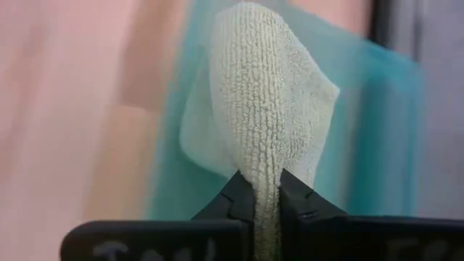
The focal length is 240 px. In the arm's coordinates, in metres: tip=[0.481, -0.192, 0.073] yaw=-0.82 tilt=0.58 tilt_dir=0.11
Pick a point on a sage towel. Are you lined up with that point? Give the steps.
Sage towel: pixel (264, 109)
Spot straight below the gripper: (209, 164)
Offset right in the image ≈ -0.007 m, after correcting for the viewing angle (in raw pixels, the point is right of the landing spot)
Offset up in the image ≈ 0.025 m
Image right, in the arm's axes = (cos(yaw), sin(yaw)) = (cos(-0.82), sin(-0.82)) = (0.682, -0.731)
Image up, in the arm's axes = (-sin(yaw), cos(yaw)) = (0.731, 0.682)
Move = offset right × image right + offset up × image up = -0.007 × (0.682, -0.731) + 0.025 × (0.731, 0.682) = (0.014, 0.022) m
New position = tip + move = (0.481, -0.192) + (0.014, 0.022) = (0.495, -0.170) m
Distance to move = √(0.014² + 0.022²) = 0.026 m
Lined up (within 0.02 m)? 0.026 ≥ 0.02, so no
